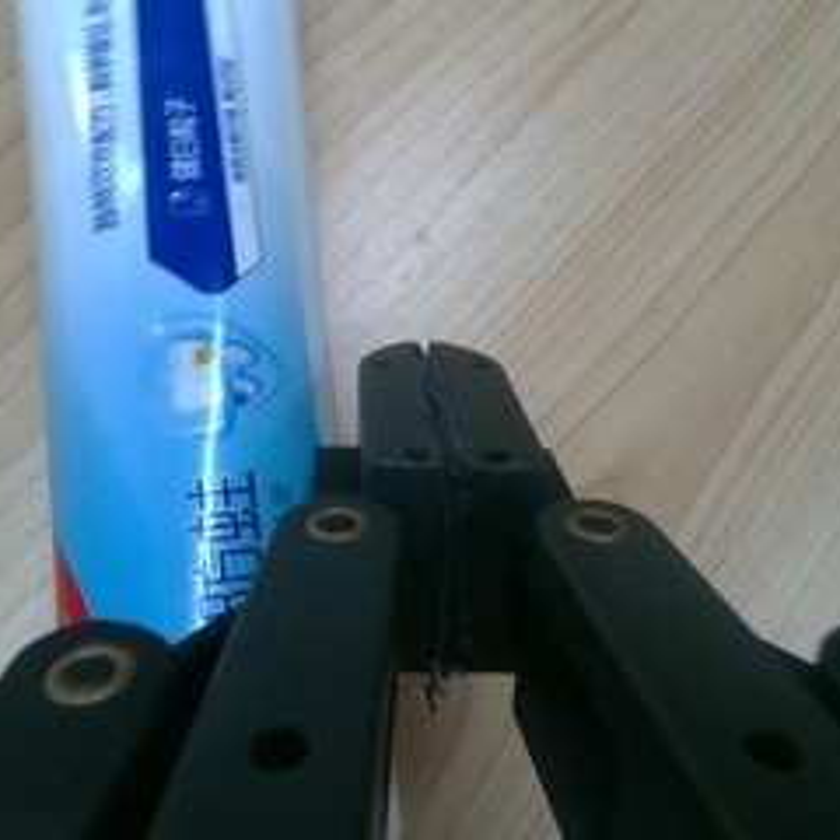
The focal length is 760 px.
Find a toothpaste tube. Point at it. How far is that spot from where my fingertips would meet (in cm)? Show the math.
Where the fingertips would meet: pixel (442, 433), depth ≈ 11.2 cm
Toothpaste tube: pixel (187, 358), depth ≈ 9.7 cm
Forward = object depth - fingertip depth = 9.7 - 11.2 = -1.5 cm
Right of the fingertips ≈ -3.4 cm
Down from the fingertips ≈ -1.0 cm
Total distance = √(forward² + right² + down²) = √((-1.5)² + (-3.4)² + (-1.0)²) = 3.8 cm
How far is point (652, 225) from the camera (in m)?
0.147
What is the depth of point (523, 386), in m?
0.133
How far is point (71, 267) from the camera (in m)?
0.102
